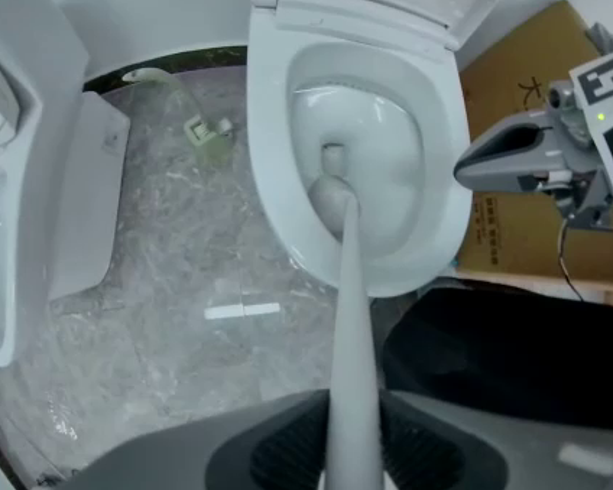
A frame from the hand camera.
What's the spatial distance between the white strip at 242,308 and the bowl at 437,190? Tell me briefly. Going straight from the white strip at 242,308 to the bowl at 437,190 covers 61.5 cm.
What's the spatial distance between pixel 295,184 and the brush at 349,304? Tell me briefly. Going straight from pixel 295,184 to the brush at 349,304 covers 17.9 cm.
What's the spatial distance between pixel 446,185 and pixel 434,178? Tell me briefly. Going straight from pixel 446,185 to pixel 434,178 covers 3.7 cm.
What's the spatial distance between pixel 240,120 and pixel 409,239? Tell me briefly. Going straight from pixel 240,120 to pixel 409,239 covers 68.3 cm.
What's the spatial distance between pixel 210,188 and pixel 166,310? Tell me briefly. Going straight from pixel 210,188 to pixel 166,310 covers 40.5 cm.
